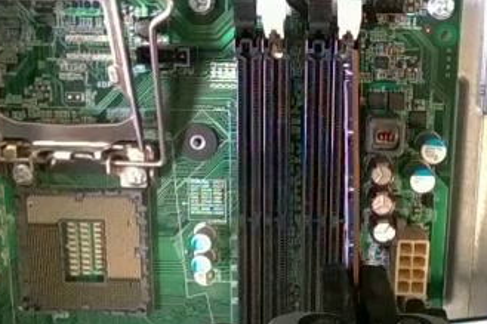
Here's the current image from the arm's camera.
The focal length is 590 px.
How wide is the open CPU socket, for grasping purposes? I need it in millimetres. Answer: 41
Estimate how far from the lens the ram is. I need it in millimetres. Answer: 174
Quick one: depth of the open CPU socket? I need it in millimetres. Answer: 191
